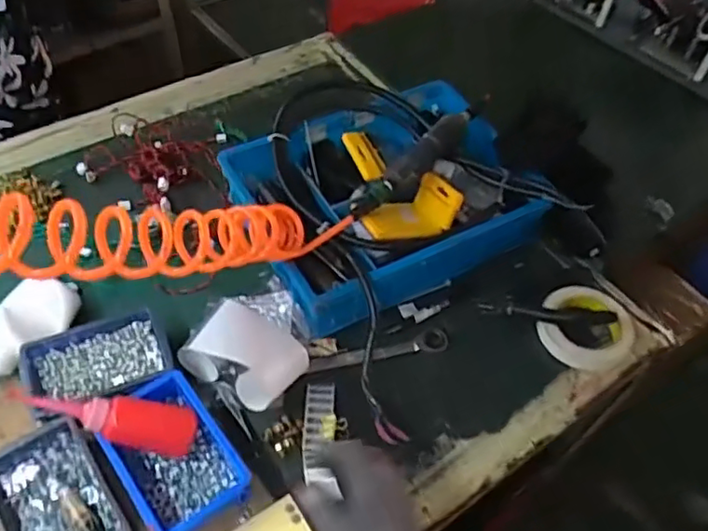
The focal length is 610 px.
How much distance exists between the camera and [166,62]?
1940mm

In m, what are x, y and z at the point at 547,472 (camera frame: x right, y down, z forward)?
(0.369, 0.396, 1.169)

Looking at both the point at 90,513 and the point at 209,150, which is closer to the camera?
the point at 90,513

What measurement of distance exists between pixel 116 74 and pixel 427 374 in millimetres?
1595

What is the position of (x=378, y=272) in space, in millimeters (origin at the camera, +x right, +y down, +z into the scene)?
(29, 8, 731)

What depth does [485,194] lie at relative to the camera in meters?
0.812

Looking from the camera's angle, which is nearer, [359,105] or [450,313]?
[450,313]

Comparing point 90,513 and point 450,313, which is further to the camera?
point 450,313

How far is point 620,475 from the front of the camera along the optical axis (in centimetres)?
133.5

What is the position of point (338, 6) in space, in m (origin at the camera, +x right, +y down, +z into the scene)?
(-0.049, -0.820, 1.941)

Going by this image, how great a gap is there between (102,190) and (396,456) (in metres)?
0.561

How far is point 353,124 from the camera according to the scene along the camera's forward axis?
2.885ft

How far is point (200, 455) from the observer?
2.045 ft

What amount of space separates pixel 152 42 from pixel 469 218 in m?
1.452

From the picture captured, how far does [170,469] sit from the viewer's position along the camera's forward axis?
0.612 m

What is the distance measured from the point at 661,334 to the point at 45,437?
0.711 metres

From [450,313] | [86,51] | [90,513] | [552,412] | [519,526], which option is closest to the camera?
[90,513]

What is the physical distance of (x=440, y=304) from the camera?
771 millimetres

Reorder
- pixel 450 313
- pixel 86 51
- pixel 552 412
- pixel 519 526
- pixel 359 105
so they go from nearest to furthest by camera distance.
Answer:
1. pixel 552 412
2. pixel 450 313
3. pixel 359 105
4. pixel 519 526
5. pixel 86 51

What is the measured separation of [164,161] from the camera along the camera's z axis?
2.910ft

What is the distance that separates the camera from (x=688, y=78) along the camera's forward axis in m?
1.139

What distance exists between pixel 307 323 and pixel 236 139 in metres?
0.359

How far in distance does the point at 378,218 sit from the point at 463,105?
24.3 centimetres
